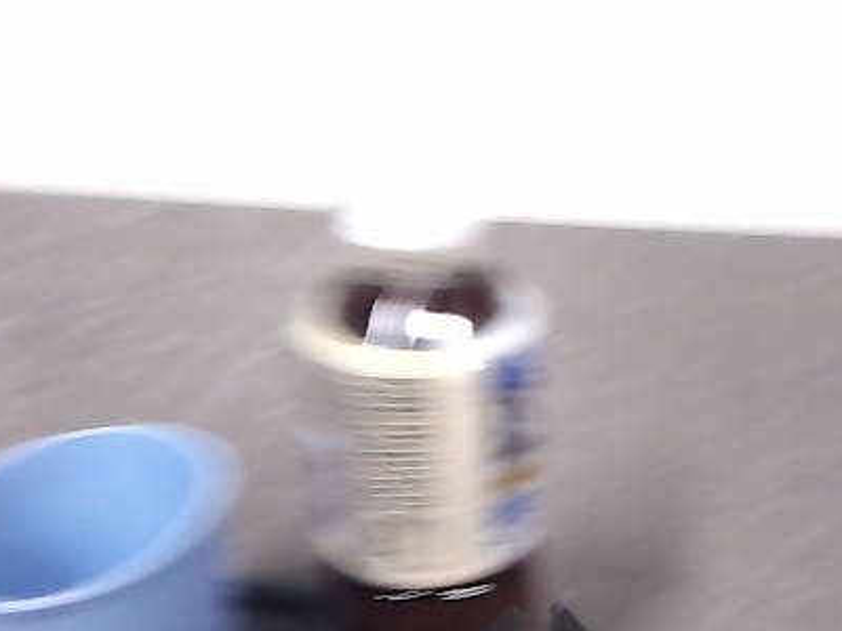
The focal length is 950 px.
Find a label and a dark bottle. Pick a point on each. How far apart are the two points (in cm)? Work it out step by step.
Label: at (422, 440), depth ≈ 23.2 cm
Dark bottle: at (417, 339), depth ≈ 22.4 cm
Offset across the image ≈ 2.4 cm
Depth offset = 23.2 - 22.4 = 0.8 cm
Straight-line distance = sqrt(offset across the image^2 + depth offset^2) = sqrt(2.4^2 + 0.8^2) = 2.5 cm
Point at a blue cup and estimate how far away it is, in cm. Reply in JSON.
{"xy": [62, 571], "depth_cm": 31.4}
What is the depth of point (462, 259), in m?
0.232
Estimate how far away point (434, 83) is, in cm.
68.2
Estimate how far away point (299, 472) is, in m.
0.467
